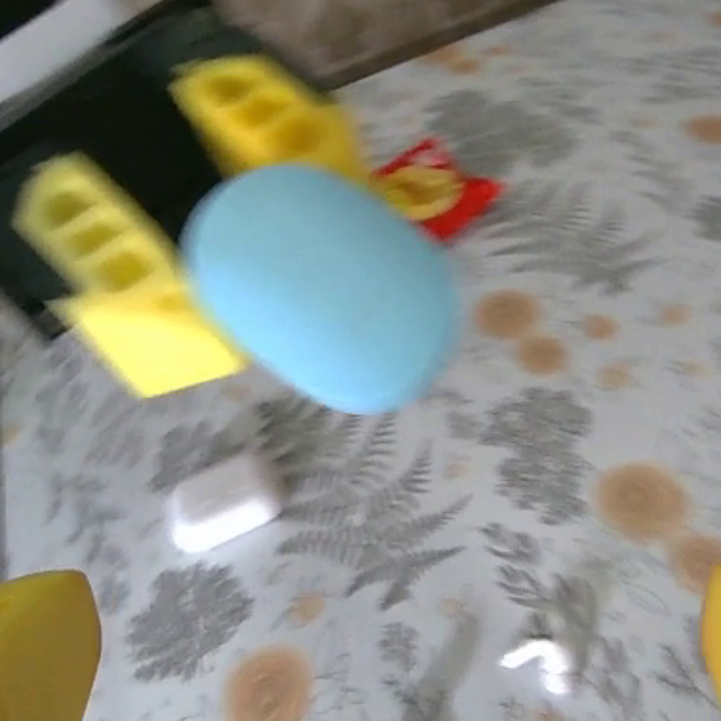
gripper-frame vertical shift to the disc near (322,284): 1.8 cm up.
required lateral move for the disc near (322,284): Left.
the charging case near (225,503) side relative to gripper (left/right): Left.
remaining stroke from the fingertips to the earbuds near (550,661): 14.6 cm.
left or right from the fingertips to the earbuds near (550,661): Right.
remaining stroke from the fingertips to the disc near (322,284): 6.1 cm.
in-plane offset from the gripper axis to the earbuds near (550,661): 6.5 cm right, then 18.3 cm down.
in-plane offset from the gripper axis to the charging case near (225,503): 8.4 cm left, then 17.3 cm down.
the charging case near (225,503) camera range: 38.0 cm.
